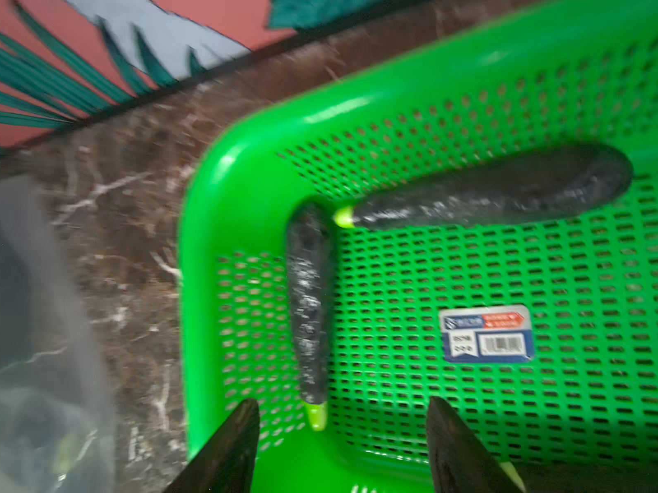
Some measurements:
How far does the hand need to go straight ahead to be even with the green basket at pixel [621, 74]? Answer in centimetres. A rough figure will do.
Still 7 cm.
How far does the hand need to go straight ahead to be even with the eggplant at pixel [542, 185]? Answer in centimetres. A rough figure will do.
Still 9 cm.
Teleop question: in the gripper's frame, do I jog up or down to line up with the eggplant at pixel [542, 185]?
It's up in the gripper's frame.
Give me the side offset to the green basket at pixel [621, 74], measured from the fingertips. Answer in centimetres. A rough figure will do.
12 cm right, roughly.
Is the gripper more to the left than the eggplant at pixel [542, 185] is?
yes
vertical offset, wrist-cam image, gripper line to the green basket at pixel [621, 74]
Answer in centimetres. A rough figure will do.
Target offset 10 cm up.
